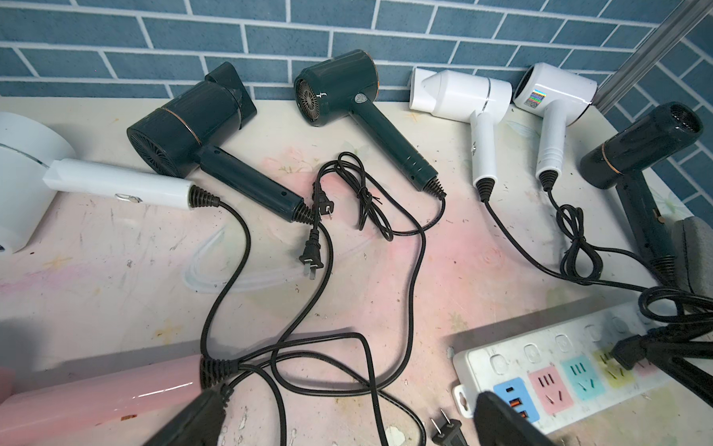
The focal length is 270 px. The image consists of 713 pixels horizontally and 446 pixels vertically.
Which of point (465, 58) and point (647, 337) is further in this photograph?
point (465, 58)

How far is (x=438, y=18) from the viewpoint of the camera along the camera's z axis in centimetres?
41.7

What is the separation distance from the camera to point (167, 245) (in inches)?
10.98

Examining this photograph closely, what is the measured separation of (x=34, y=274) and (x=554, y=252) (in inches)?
23.34

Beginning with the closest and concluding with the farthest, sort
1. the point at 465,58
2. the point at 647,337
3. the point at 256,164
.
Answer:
the point at 647,337
the point at 256,164
the point at 465,58

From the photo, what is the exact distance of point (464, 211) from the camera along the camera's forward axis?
0.379 metres

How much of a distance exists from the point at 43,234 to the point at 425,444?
1.379ft

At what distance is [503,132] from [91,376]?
0.619 m

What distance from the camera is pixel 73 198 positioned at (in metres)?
0.287

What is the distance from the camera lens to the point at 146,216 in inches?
11.45

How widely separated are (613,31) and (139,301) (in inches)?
31.93

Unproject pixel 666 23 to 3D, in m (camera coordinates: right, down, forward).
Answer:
(0.554, -0.334, 0.515)

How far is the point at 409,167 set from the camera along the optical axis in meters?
0.370

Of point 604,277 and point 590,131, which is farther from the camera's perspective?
point 590,131

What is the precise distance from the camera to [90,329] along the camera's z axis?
8.96 inches

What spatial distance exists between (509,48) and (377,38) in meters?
0.243

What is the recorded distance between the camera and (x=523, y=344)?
10.42 inches

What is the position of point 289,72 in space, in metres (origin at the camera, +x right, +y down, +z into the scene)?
(-0.104, -0.215, 0.421)

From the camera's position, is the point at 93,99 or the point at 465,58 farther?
the point at 465,58

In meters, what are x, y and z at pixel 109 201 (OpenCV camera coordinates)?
(-0.276, -0.022, 0.292)

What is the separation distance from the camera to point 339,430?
22.5cm

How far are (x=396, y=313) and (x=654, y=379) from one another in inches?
10.66

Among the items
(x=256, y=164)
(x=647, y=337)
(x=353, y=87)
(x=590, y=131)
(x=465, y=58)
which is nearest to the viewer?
(x=647, y=337)
